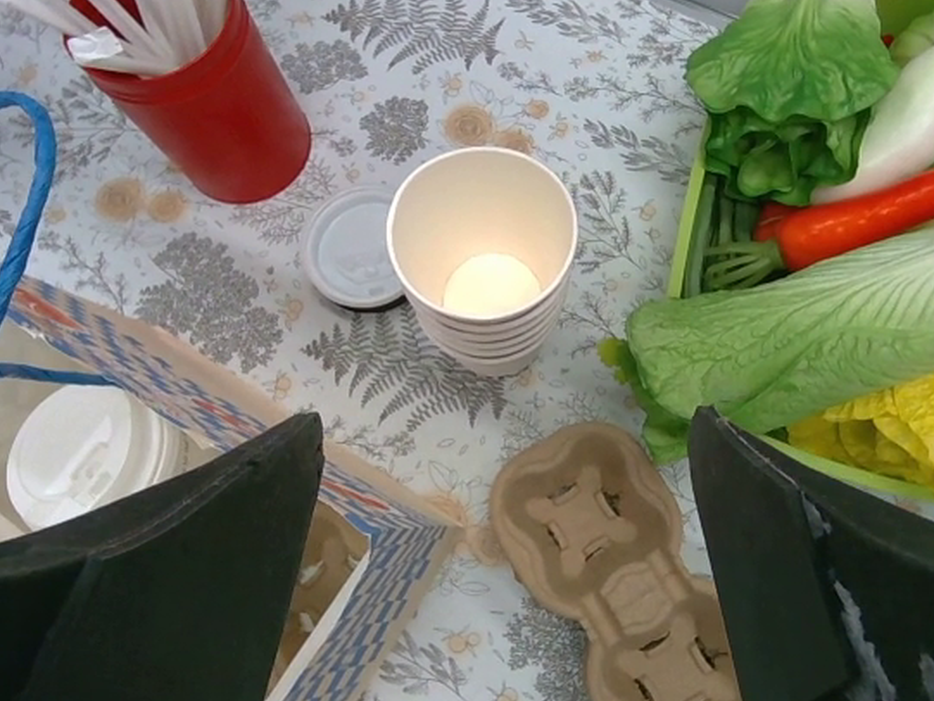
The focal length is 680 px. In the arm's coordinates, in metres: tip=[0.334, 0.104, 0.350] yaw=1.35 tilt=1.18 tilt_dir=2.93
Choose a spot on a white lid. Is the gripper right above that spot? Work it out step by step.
White lid: pixel (347, 265)
Spot straight below the gripper: (523, 511)
Error right in the image ≈ -0.127 m
Error up in the image ≈ 0.173 m
Image right, in the arm's axes = (cos(yaw), sin(yaw)) = (cos(1.35), sin(1.35)) = (0.219, 0.976)
Image up, in the arm's axes = (-sin(yaw), cos(yaw)) = (-0.976, 0.219)
Move = error right · image right + error up · image up = -0.127 · (0.219, 0.976) + 0.173 · (-0.976, 0.219) = (-0.197, -0.086) m
Goal = tip + move = (0.334, 0.104) + (-0.197, -0.086) = (0.137, 0.018) m
Length of the move = √((-0.197)² + (-0.086)²) = 0.215 m
Lined up (within 0.02 m)? 0.215 ≥ 0.02, so no
